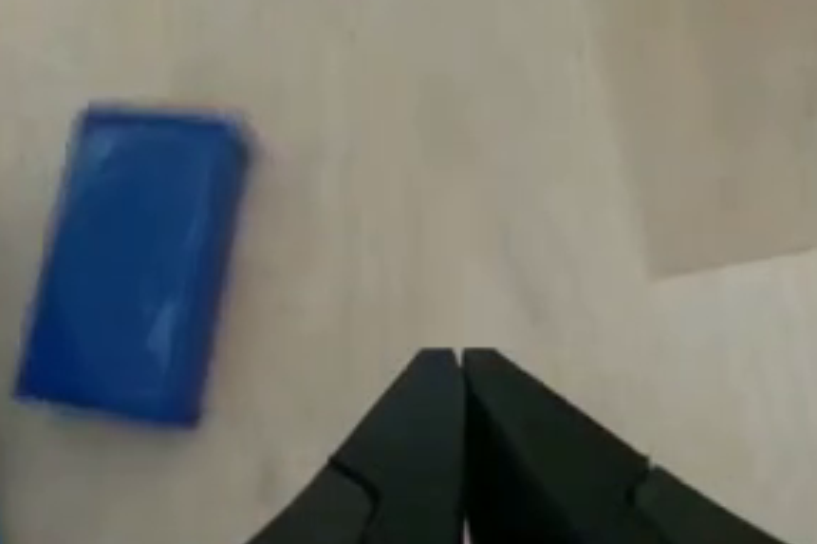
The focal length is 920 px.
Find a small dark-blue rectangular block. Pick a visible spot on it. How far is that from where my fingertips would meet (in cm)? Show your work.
Where the fingertips would meet: at (455, 387), depth ~ 10.9 cm
Small dark-blue rectangular block: at (155, 175), depth ~ 18.4 cm
Ahead = object depth - fingertip depth = 18.4 - 10.9 = 7.5 cm
Right of the fingertips ~ -5.3 cm
Down from the fingertips ~ -3.0 cm
Distance = sqrt(ahead**2 + right**2 + down**2) = sqrt(7.5**2 + (-5.3)**2 + (-3.0)**2) = 9.7 cm
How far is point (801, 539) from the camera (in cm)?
15.8
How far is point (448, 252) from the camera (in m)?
0.18
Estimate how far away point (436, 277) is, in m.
0.18
